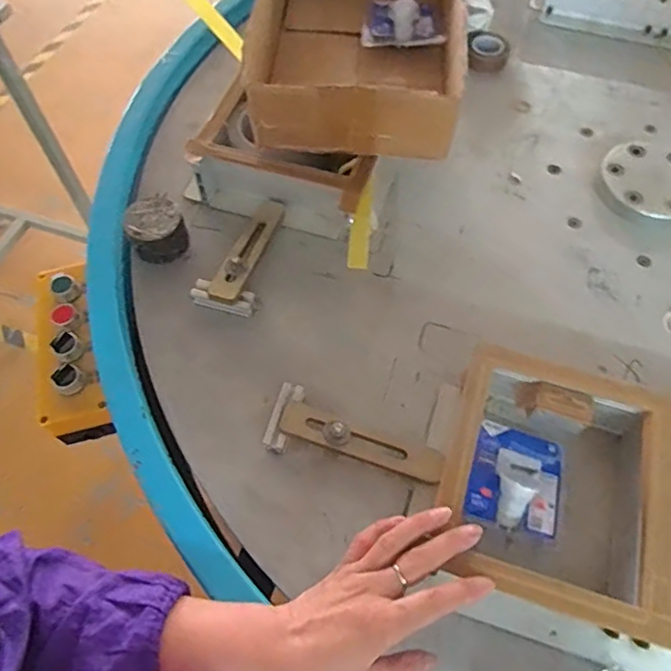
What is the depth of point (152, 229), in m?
0.580
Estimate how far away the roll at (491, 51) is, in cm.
78.6
